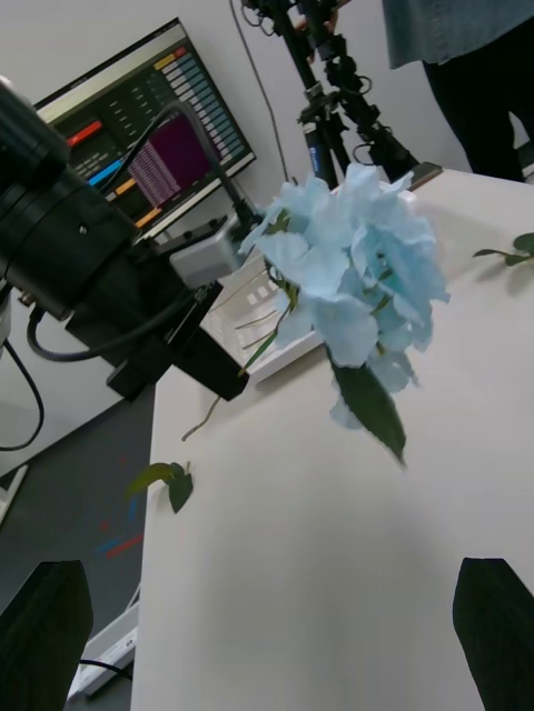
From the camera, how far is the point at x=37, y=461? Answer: 2.932 metres
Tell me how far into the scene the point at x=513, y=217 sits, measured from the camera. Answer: 0.618 metres
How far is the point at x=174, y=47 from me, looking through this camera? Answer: 1.815 metres
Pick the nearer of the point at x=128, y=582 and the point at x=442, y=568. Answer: the point at x=442, y=568
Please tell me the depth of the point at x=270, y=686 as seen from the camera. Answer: 0.345 metres
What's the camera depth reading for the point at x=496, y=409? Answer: 0.410 metres
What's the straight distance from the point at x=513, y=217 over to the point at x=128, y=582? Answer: 1.692 metres
